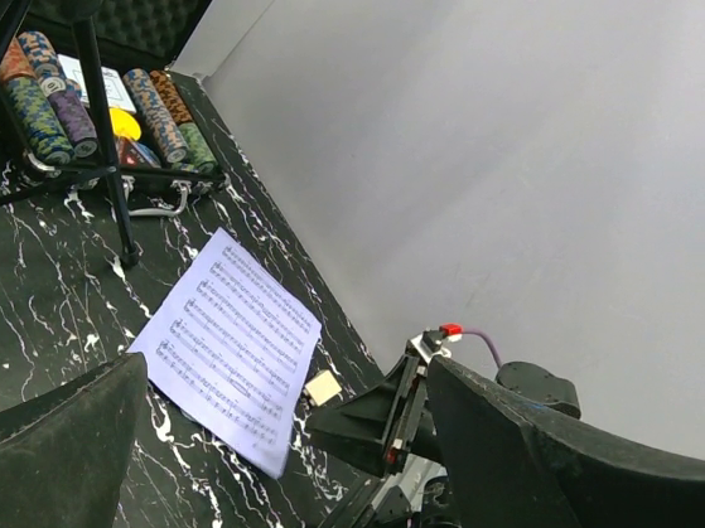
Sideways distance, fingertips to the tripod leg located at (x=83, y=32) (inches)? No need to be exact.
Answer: Close to 5 in left.
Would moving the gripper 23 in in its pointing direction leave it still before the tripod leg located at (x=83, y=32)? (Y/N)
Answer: N.
